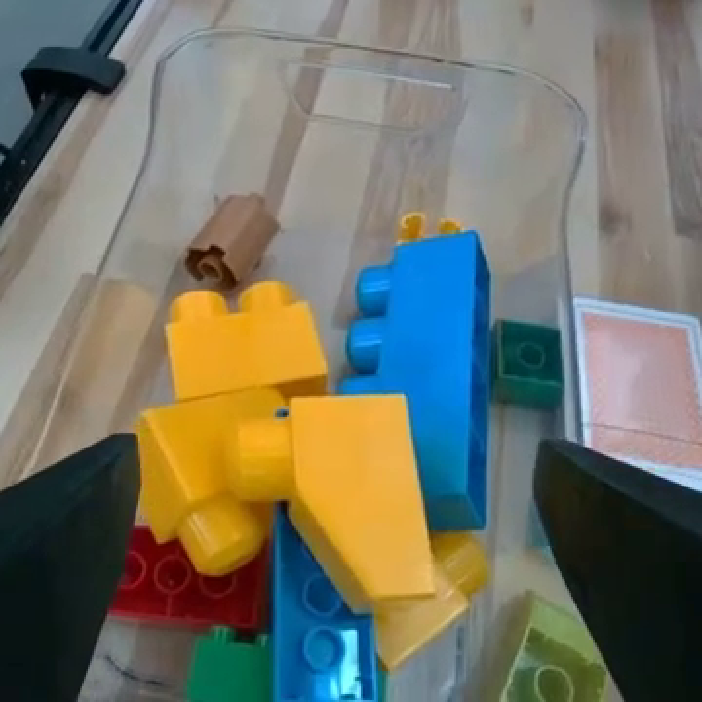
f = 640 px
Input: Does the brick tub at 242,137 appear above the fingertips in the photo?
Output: Yes.
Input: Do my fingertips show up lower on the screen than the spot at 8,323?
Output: Yes.
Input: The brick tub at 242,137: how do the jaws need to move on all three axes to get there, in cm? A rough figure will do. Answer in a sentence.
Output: Move 3cm left, 4cm up and 31cm forward.
